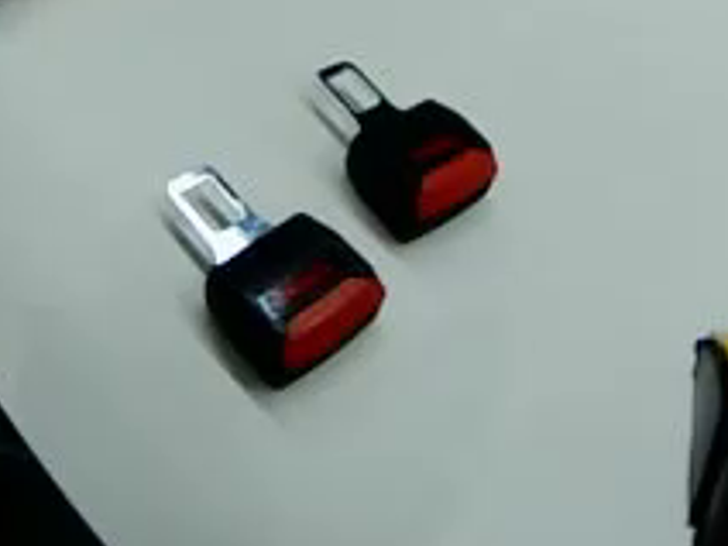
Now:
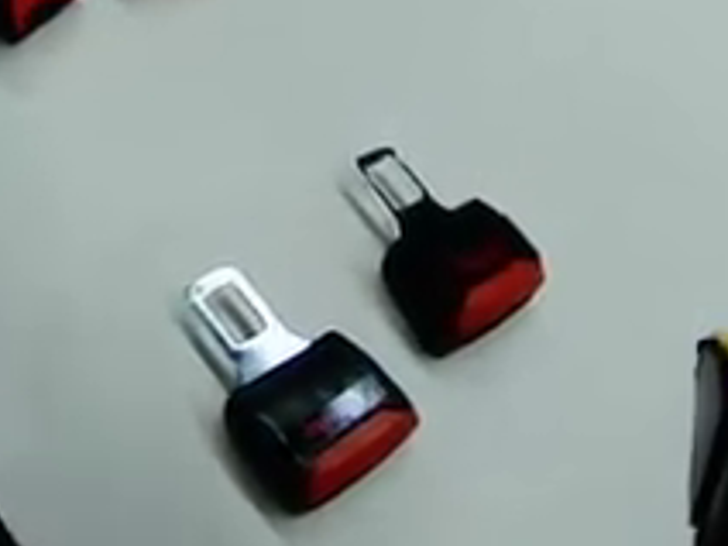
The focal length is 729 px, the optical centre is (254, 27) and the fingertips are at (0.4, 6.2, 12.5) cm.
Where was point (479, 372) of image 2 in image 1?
[441, 254]
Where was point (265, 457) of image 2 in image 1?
[243, 329]
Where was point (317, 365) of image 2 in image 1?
[289, 243]
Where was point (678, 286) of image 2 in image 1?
[641, 210]
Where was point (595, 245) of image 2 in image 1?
[558, 166]
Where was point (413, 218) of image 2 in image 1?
[372, 118]
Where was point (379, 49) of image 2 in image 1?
out of view
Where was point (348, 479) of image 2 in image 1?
[322, 351]
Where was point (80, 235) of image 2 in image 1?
[69, 150]
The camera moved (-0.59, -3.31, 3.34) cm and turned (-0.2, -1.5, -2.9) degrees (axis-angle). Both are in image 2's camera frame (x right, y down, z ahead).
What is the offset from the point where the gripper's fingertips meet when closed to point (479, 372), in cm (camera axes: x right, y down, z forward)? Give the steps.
In image 1: (441, 254)
Lens distortion: too large to triangulate
Depth by eye ≈ 24.4 cm
Right of the camera ≈ 8.5 cm
Down from the camera ≈ 13.0 cm
From the fingertips = (right, down, depth) - fingertips = (8.5, 13.0, 24.4) - (0.4, 6.2, 12.5) = (8.1, 6.8, 11.9) cm
Between the fingers? no
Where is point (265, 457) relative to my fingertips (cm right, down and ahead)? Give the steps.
In image 1: (243, 329)
Lens distortion: too large to triangulate
Depth by eye ≈ 19.7 cm
Right of the camera ≈ 0.3 cm
Down from the camera ≈ 13.3 cm
From the fingertips = (right, down, depth) - fingertips = (0.3, 13.3, 19.7) - (0.4, 6.2, 12.5) = (-0.1, 7.1, 7.2) cm
Between the fingers? no
